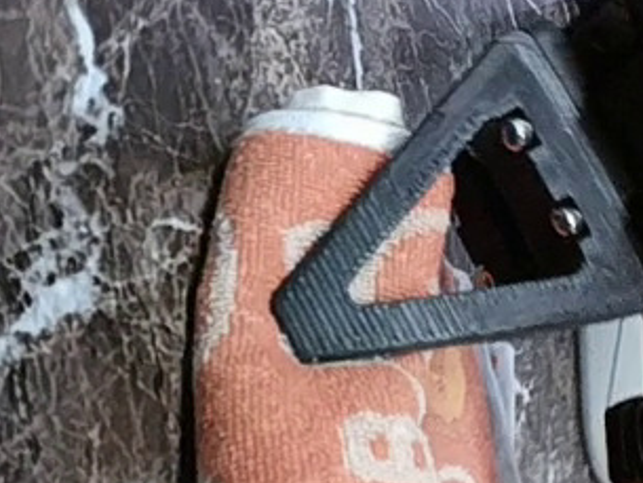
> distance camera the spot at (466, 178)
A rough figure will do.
Looks like 176 millimeters.
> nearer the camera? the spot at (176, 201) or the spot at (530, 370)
The spot at (176, 201), I think.
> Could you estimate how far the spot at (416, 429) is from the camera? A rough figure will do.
It's 145 millimeters away.
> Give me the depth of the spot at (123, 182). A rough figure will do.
Depth: 138 millimeters.
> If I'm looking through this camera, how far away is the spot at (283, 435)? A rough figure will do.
That's 125 millimeters.
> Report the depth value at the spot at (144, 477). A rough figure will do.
Depth: 128 millimeters.
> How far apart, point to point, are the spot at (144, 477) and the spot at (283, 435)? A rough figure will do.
I'd say 28 millimeters.
